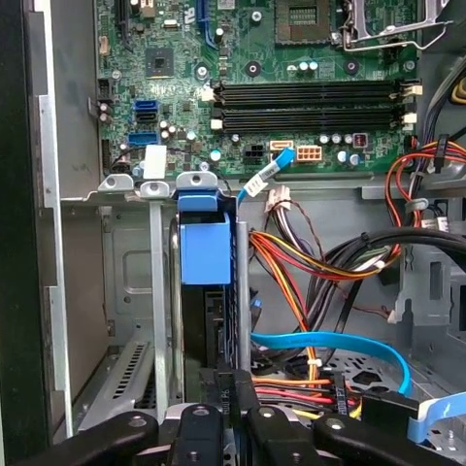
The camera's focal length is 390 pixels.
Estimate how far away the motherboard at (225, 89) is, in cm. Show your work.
True size ≈ 23.2 cm
Edge pixels: (98, 89), (411, 89)
Apparent size = 411 - 98 = 313 px
Depth = focal length · true size / apparent size = 390 · 23.2 / 313 = 28.9 cm
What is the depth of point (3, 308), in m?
0.151
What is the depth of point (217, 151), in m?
0.297
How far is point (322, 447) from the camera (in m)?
0.101
